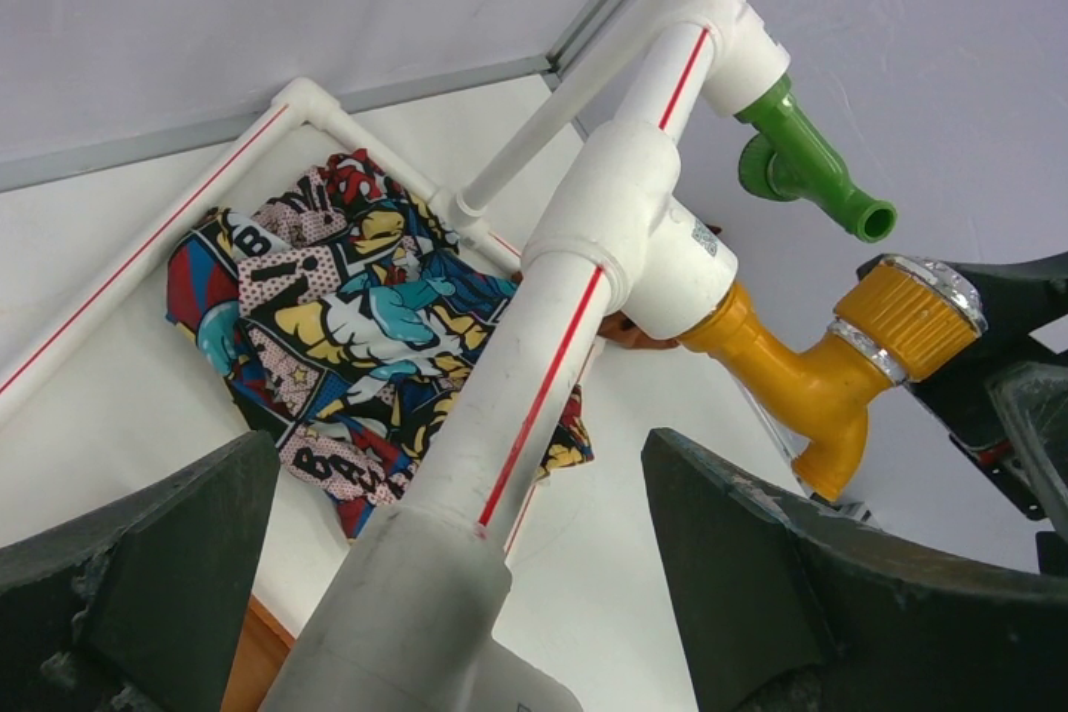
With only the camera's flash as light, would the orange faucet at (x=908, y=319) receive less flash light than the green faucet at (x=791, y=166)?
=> no
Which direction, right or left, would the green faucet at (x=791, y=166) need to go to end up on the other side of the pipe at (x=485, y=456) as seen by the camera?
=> left
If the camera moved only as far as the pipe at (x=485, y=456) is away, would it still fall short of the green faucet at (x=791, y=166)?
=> yes
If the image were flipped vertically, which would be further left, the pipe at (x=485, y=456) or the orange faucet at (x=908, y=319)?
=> the pipe
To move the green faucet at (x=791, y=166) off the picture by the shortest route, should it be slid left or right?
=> right
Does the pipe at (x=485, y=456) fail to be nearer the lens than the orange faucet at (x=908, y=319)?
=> no
